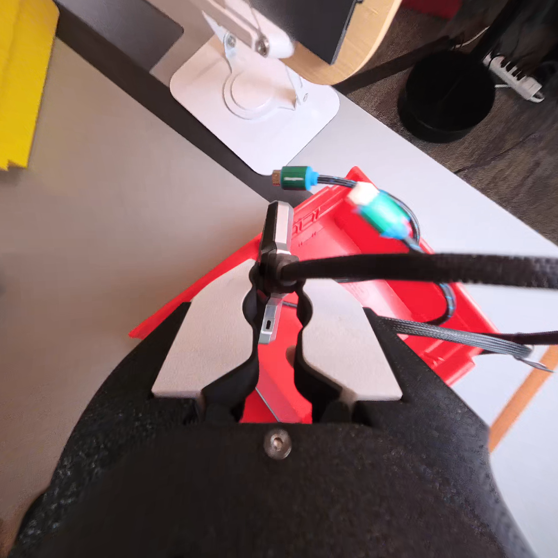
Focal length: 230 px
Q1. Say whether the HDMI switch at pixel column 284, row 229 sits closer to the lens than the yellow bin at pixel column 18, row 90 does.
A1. yep

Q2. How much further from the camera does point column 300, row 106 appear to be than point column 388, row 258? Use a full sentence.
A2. Measured from the camera, point column 300, row 106 sits behind point column 388, row 258 by 280 mm.

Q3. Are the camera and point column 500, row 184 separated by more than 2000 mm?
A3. nope

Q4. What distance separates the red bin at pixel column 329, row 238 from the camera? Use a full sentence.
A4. From the lens, the red bin at pixel column 329, row 238 is about 328 mm away.

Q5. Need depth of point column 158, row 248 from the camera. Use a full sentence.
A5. From where the picture was taken, point column 158, row 248 is about 340 mm away.

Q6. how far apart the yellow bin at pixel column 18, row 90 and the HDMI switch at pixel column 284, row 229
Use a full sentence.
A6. distance from the yellow bin at pixel column 18, row 90 to the HDMI switch at pixel column 284, row 229 is roughly 478 mm

